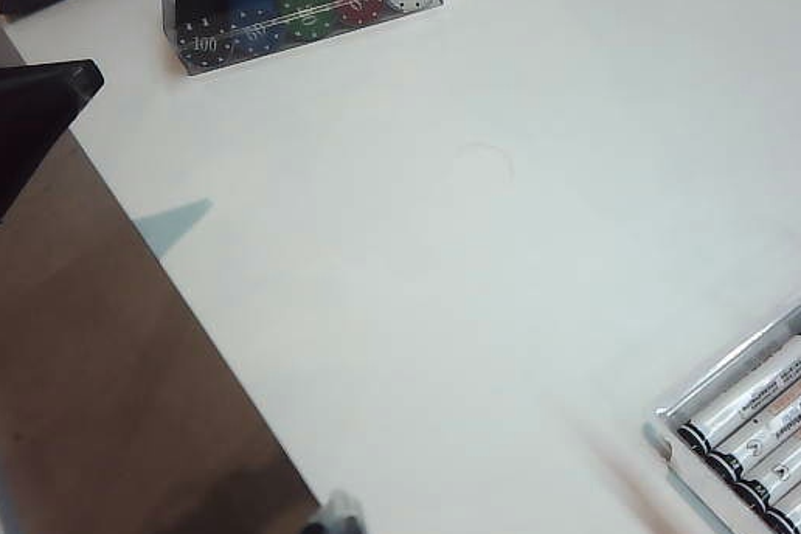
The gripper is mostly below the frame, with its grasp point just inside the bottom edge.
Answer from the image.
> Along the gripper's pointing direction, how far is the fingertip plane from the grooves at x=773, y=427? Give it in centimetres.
It's 16.9 centimetres.
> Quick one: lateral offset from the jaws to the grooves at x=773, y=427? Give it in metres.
Roughly 0.171 metres to the right for the grooves at x=773, y=427.
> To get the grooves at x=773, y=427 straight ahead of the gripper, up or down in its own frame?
For pointing at the grooves at x=773, y=427, the required vertical shift in the end effector's frame is down.
